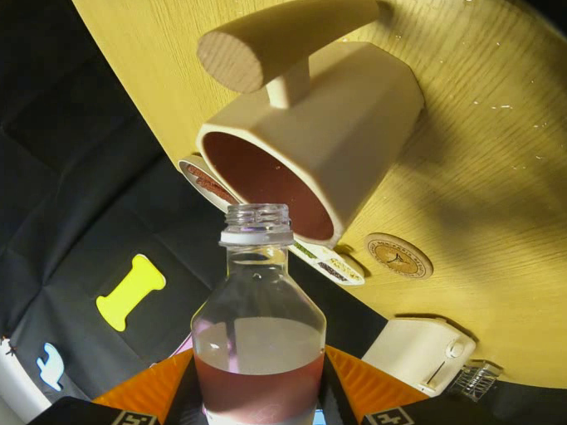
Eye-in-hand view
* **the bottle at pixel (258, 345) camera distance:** 9 centimeters.
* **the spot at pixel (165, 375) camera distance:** 9 centimeters.
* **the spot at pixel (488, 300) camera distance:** 24 centimeters.
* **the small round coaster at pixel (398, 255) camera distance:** 31 centimeters.
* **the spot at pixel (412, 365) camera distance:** 30 centimeters.
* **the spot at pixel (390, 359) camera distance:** 35 centimeters.
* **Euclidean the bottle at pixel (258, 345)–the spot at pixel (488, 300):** 31 centimeters.
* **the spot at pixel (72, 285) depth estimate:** 75 centimeters.
